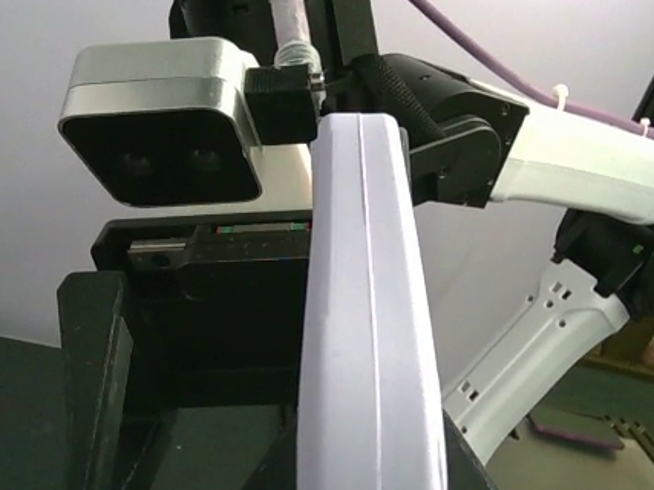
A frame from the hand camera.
<question>what depth is point 530,6 at</question>
<answer>About 62.2cm.</answer>
<question>Depth of point 582,401 from the viewer?</question>
<answer>About 240.2cm.</answer>
<question>Distance between point 567,35 and point 582,401 please</question>
<answer>About 211.6cm.</answer>
<question>whether point 625,192 is farther from the viewer than point 349,342</question>
<answer>Yes.</answer>
<question>camera to point 443,77 distance pls</question>
<answer>About 28.3cm.</answer>
<question>the camera and point 567,35 more than 30cm apart?</question>
<answer>Yes.</answer>
<question>Give the 3D distance separating point 530,6 and point 625,192.</question>
<answer>About 33.1cm.</answer>
